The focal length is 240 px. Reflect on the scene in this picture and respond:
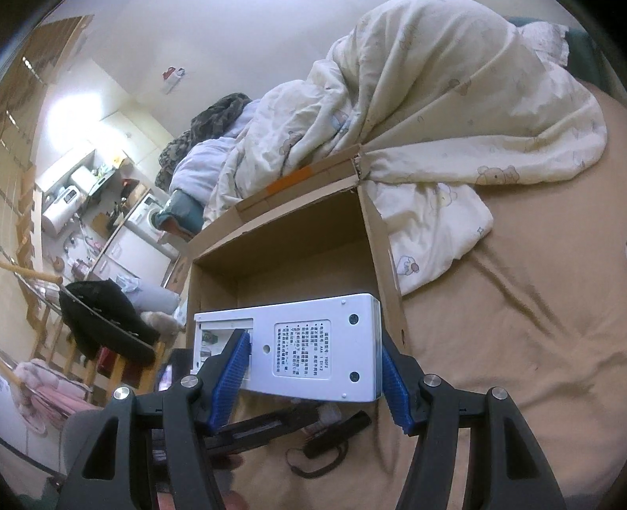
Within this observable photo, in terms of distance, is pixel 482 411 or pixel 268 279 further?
pixel 268 279

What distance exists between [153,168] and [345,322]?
3660mm

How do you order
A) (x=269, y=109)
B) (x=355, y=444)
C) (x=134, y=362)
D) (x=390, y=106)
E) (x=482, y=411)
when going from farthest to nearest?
(x=134, y=362) → (x=269, y=109) → (x=390, y=106) → (x=355, y=444) → (x=482, y=411)

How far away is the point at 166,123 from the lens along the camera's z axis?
1.445m

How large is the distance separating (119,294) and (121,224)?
1.493 m

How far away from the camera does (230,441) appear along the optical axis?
12.2cm

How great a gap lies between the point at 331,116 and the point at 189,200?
466 millimetres

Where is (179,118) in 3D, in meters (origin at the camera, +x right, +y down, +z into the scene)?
(-1.007, -1.057, 1.430)

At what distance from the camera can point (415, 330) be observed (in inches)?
9.80

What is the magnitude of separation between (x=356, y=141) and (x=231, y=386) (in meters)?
0.430

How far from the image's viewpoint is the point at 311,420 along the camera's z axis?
192 millimetres

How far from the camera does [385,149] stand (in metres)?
0.369

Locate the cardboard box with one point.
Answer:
(385, 252)

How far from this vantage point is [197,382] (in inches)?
2.67

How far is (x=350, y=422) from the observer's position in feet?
0.712

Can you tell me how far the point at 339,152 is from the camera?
40.0 cm

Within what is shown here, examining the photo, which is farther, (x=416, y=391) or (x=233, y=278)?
(x=233, y=278)

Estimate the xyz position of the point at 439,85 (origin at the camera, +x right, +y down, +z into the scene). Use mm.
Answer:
(199, -275, 278)
